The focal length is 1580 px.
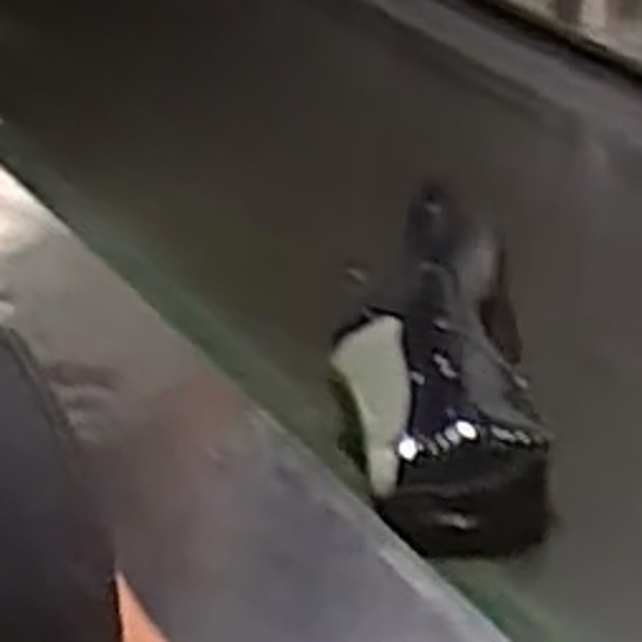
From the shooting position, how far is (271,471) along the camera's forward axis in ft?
2.733

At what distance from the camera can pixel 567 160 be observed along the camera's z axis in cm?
117.5

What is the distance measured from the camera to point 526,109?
123.1 centimetres

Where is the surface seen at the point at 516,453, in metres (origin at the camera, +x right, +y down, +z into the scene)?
(0.098, 0.067, 0.788)

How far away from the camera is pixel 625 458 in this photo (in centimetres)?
87.8

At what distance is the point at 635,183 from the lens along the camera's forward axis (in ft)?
3.761

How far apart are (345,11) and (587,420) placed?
0.633 meters

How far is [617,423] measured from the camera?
2.941 ft

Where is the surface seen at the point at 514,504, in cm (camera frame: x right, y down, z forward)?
(9.6, 9.1, 78.2)

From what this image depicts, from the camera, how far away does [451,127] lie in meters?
1.273

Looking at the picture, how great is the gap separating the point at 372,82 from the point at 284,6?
0.144 m

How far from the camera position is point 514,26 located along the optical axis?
53.48 inches

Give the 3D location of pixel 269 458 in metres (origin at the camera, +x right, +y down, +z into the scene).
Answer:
(-0.027, 0.073, 0.844)

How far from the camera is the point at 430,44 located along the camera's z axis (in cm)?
135.0
